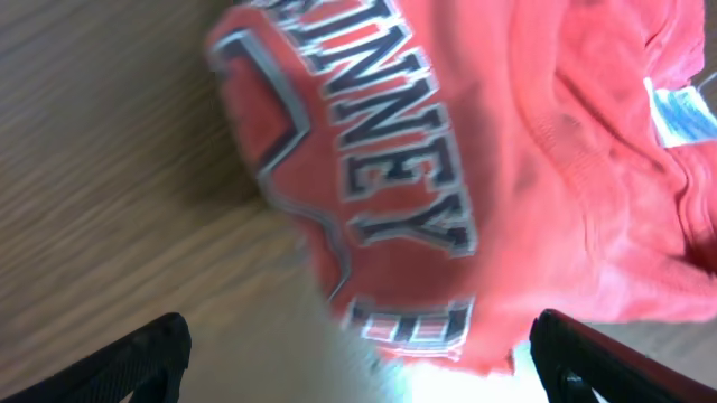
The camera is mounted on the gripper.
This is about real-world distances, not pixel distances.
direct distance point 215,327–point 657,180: 25.8 centimetres
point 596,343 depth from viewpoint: 7.5 centimetres
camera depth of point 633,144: 19.6 centimetres
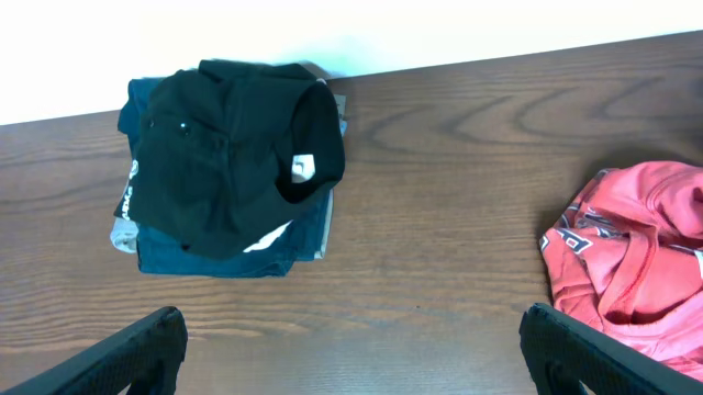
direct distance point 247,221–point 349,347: 19.9 centimetres
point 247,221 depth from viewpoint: 36.8 centimetres
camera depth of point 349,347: 43.2 centimetres
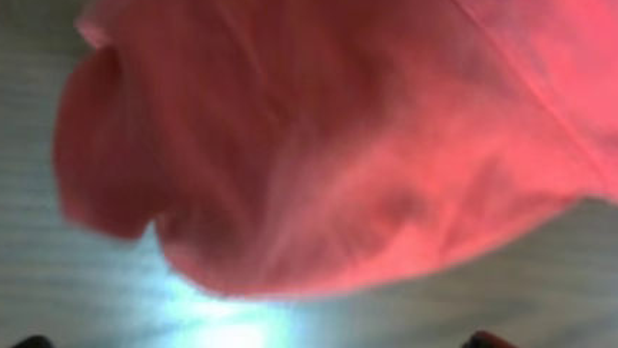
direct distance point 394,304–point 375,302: 0.9 centimetres
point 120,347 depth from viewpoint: 17.7 centimetres
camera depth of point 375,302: 19.7 centimetres
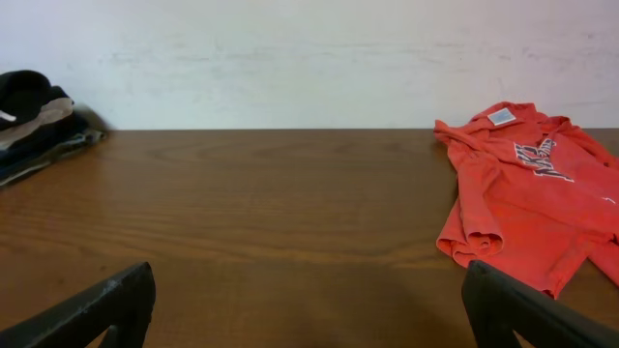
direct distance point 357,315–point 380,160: 28.1 centimetres
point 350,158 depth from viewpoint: 51.3 centimetres
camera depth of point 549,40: 50.4 centimetres
